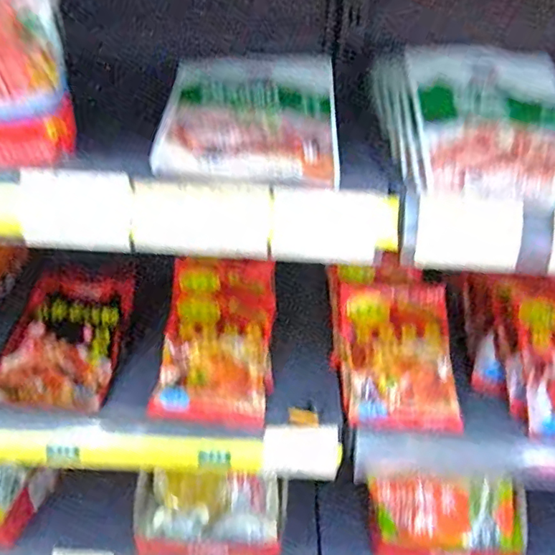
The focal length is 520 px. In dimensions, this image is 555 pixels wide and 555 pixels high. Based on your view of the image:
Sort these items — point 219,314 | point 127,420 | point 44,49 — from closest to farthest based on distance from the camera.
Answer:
point 44,49
point 127,420
point 219,314

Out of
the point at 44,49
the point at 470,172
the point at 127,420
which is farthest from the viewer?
the point at 127,420

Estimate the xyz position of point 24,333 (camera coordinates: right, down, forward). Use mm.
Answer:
(-264, 58, 540)

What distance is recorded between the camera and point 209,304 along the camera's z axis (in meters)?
0.554

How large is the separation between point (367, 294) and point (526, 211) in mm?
206

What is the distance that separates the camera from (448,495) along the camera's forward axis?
61.8 centimetres

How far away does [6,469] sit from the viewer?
63.0 centimetres

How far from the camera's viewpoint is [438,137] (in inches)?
14.93

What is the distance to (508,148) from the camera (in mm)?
375

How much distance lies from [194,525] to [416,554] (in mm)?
265

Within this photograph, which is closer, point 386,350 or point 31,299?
point 386,350

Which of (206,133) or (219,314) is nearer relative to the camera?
(206,133)

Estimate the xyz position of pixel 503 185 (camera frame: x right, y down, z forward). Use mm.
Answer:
(156, -64, 359)

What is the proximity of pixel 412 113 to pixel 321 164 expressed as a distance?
92mm

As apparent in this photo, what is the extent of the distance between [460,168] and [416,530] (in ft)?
1.490

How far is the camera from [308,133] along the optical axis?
0.373 meters

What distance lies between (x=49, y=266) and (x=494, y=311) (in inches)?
19.81

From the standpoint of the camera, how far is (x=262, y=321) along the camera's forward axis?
0.539 m

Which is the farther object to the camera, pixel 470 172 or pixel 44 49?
pixel 470 172

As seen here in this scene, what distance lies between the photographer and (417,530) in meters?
0.615

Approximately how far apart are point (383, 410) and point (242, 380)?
0.447 feet

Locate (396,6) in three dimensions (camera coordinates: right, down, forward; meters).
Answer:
(0.101, -0.229, 0.438)

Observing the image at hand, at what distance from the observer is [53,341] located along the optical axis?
1.754ft
